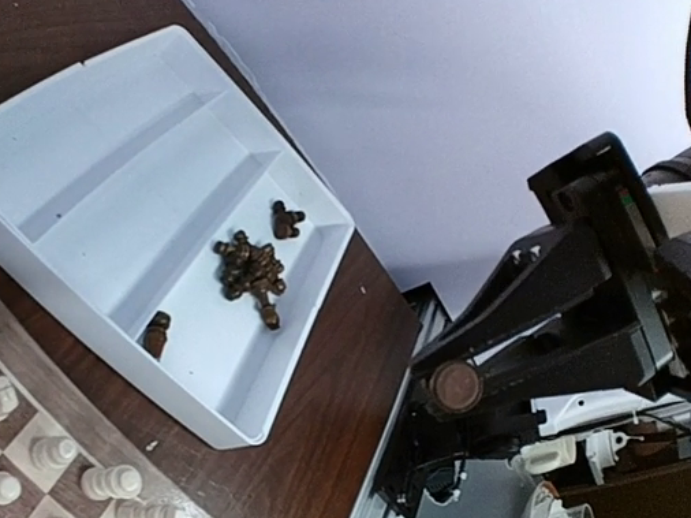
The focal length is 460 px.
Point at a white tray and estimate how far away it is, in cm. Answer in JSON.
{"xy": [100, 182], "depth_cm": 29.9}
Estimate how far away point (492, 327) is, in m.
0.14
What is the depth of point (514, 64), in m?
0.42
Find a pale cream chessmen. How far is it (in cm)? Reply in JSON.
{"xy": [0, 394], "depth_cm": 16.4}
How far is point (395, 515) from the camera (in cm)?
42.8
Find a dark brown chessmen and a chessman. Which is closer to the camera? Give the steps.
Dark brown chessmen: pixel (286, 219), depth ≈ 42.4 cm
Chessman: pixel (251, 271), depth ≈ 36.9 cm
Depths: 36.9 < 42.4
Closer to the camera: chessman
